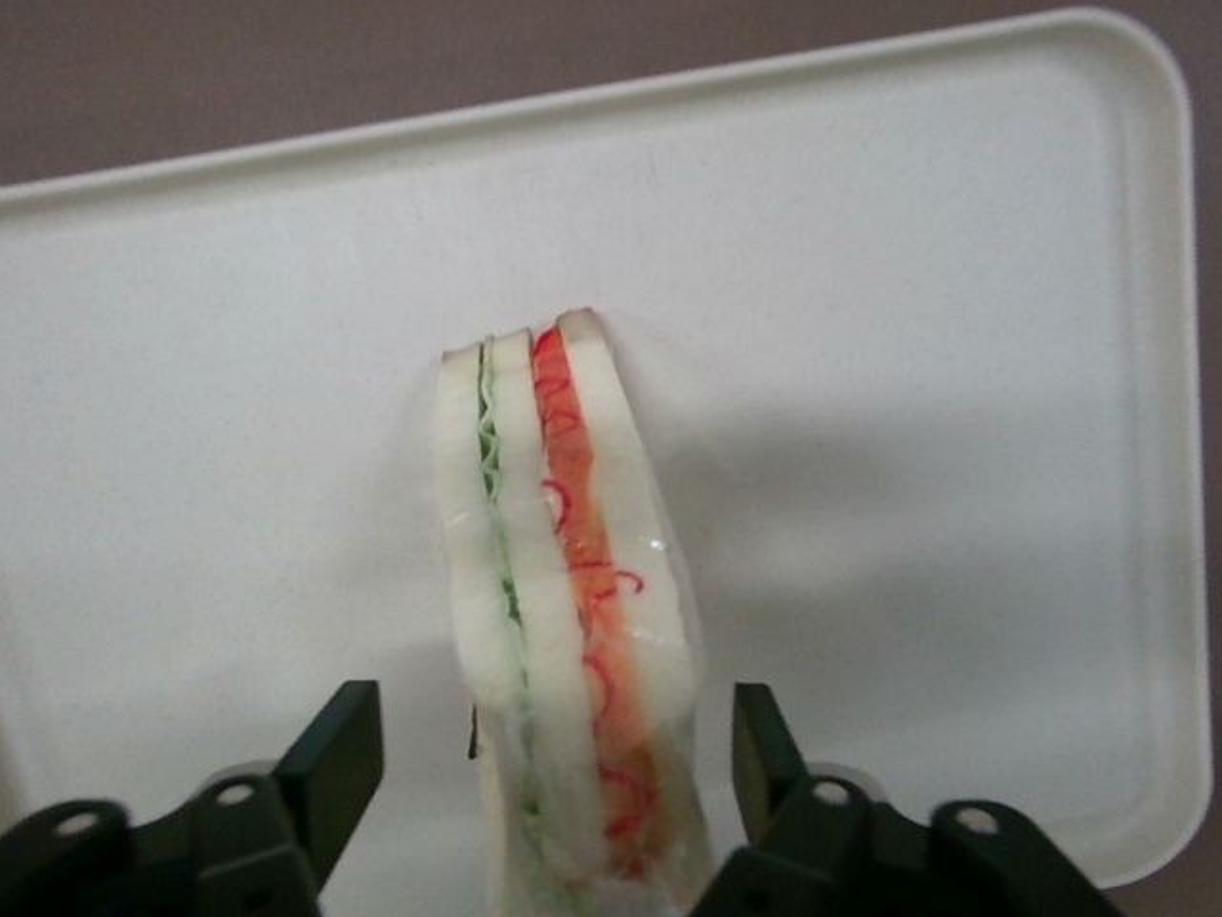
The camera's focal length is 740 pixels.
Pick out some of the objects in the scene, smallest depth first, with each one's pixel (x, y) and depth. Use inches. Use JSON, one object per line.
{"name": "wrapped sandwich", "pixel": [575, 633], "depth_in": 5.5}
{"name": "white tray", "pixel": [902, 331], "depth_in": 8.6}

